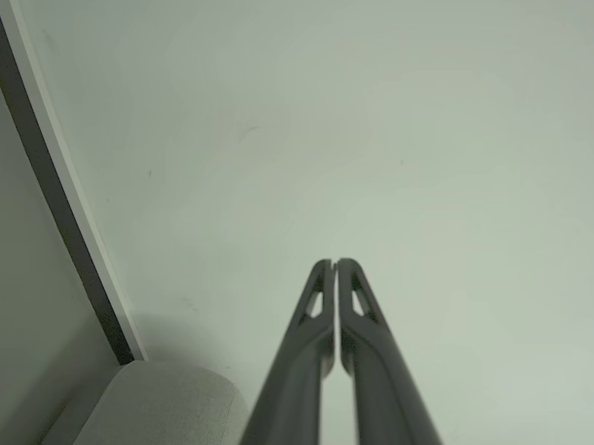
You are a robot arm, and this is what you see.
Find the distance between the spot at pixel x=208, y=243 and the spot at pixel x=266, y=331. Use m. Just the number.
0.239

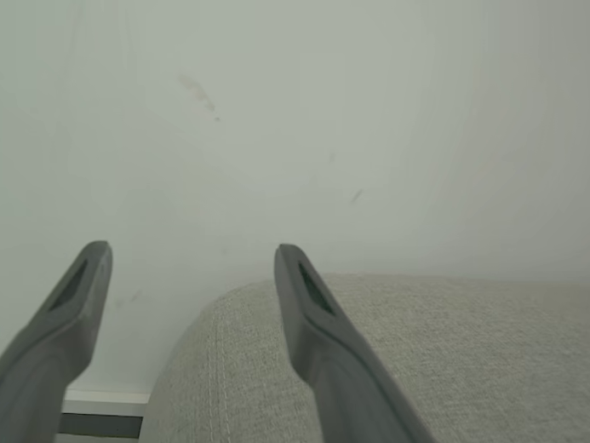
Find the distance between the spot at pixel x=524, y=304 and the spot at pixel x=426, y=169. Use m. Just the number.
0.174

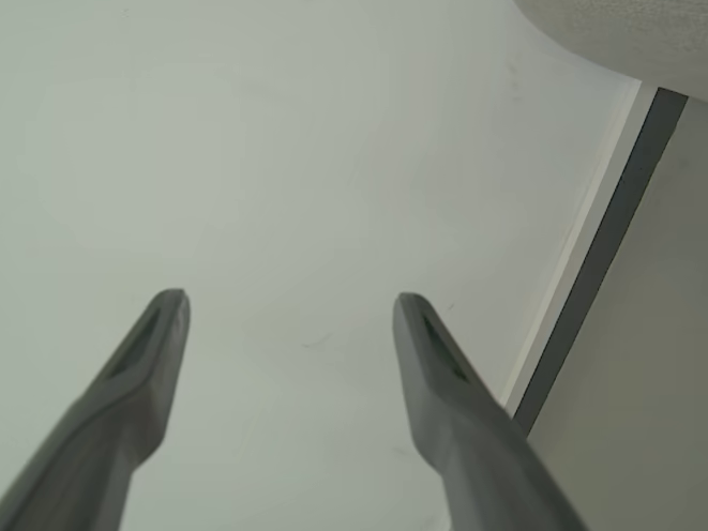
Find the distance between the spot at pixel x=209, y=257 and the spot at pixel x=84, y=133. Use m. Just the number.
0.193

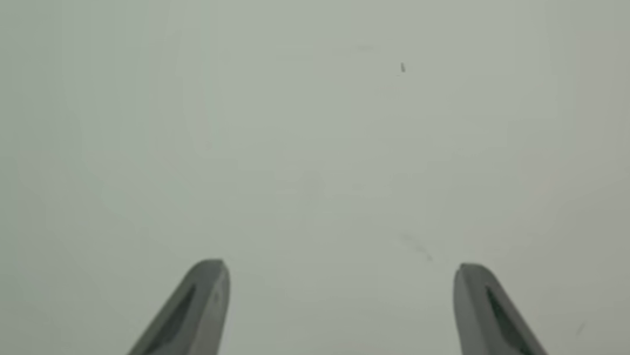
Find the distance between the spot at pixel x=405, y=203 and the spot at pixel x=462, y=183. Use m. Just the number.
0.055

